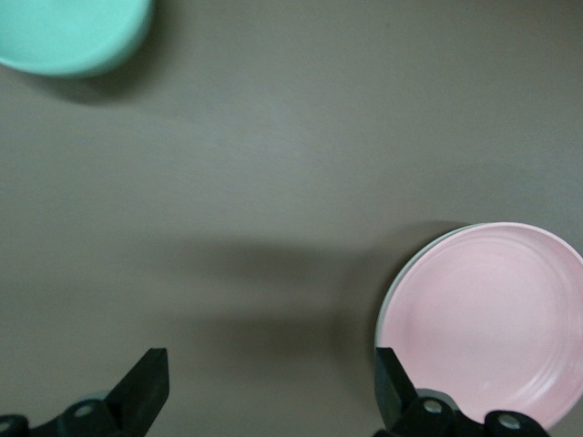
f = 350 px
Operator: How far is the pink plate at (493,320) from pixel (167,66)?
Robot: 14.0 inches
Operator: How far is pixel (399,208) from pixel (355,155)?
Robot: 2.4 inches
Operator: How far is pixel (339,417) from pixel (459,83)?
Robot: 12.4 inches
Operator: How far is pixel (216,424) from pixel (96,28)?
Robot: 13.3 inches
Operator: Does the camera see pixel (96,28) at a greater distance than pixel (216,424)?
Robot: no
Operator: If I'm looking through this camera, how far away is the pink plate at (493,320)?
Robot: 12.5 inches
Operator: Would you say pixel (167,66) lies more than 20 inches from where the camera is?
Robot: no
